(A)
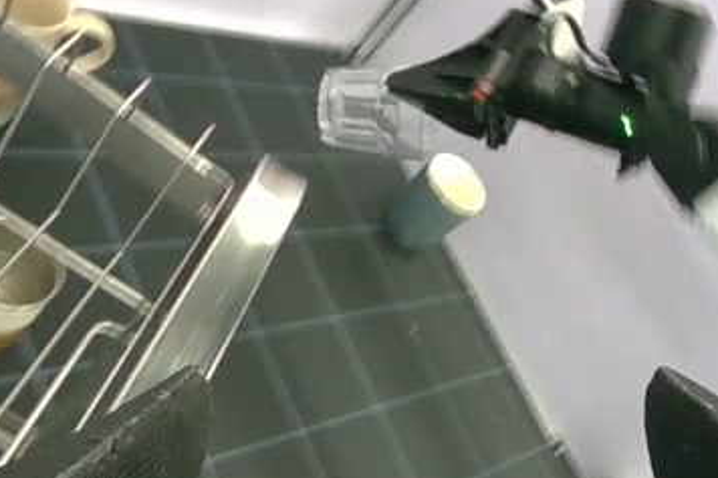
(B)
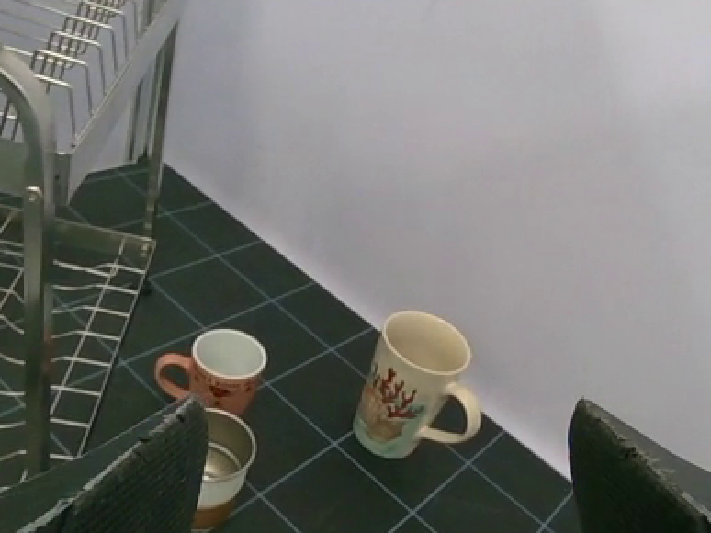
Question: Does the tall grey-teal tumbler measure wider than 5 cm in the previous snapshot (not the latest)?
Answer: yes

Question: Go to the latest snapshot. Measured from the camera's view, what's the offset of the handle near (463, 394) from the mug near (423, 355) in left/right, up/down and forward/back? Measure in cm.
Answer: 3.8 cm to the right / 3.6 cm down / 5.5 cm back

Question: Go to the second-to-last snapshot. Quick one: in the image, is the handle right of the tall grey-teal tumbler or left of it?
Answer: left

